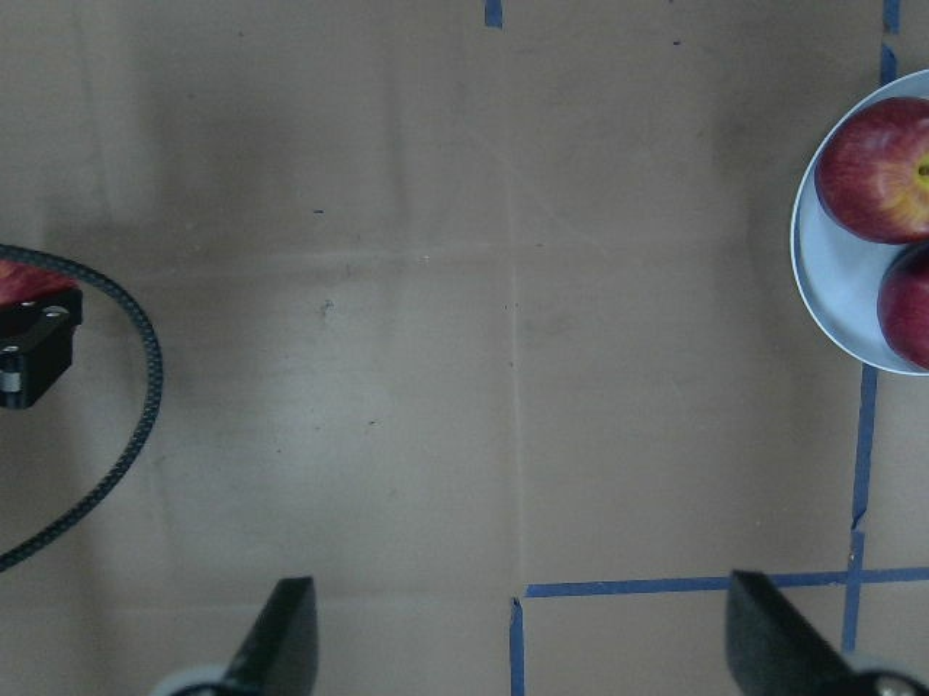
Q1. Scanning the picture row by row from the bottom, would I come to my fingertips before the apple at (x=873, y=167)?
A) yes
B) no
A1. A)

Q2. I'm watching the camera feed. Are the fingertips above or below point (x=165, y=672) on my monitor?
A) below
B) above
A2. B)

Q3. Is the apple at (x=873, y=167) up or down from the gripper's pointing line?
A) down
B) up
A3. B)

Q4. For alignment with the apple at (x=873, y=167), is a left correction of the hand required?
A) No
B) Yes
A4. A)

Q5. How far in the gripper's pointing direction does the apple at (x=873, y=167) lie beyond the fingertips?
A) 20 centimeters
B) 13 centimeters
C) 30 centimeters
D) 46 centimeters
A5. A)

